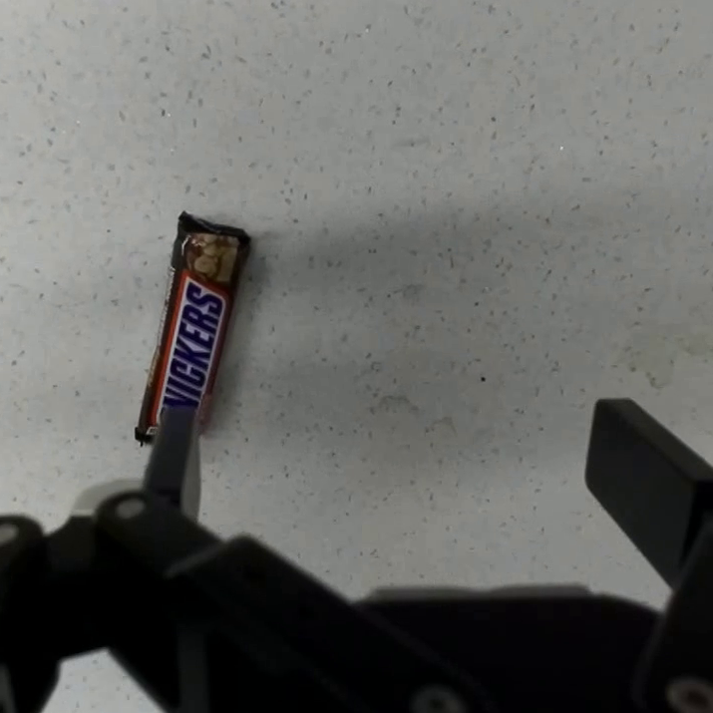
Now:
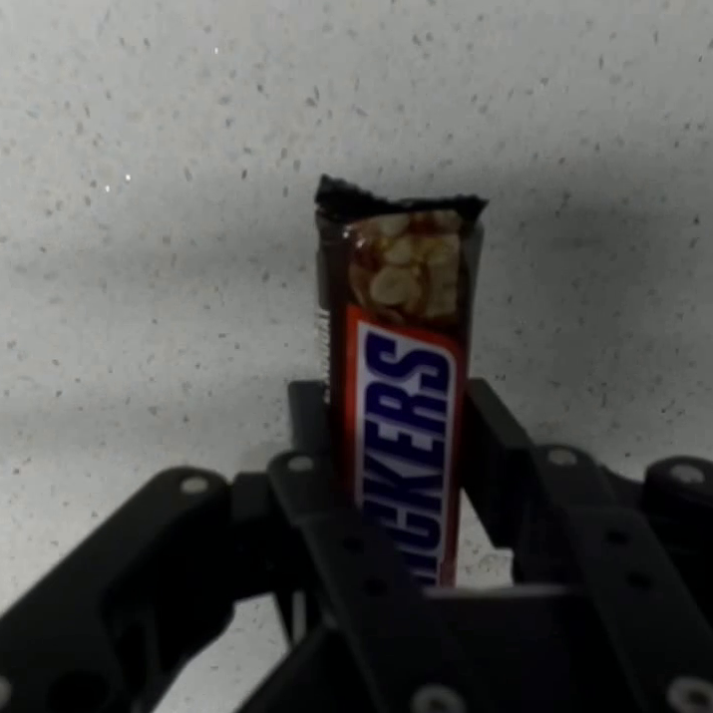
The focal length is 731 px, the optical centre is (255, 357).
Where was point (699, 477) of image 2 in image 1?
on the gripper
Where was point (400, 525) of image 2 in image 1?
moved
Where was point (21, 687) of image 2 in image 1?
on the gripper
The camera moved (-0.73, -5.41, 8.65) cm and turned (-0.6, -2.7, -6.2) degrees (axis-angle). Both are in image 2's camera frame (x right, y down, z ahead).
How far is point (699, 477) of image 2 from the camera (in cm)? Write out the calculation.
In image 1: it moves with the camera, so can't triangulate
Depth ~ 11.7 cm
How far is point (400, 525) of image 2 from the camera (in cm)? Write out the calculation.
In image 1: it moved, so can't triangulate
Depth ~ 15.6 cm
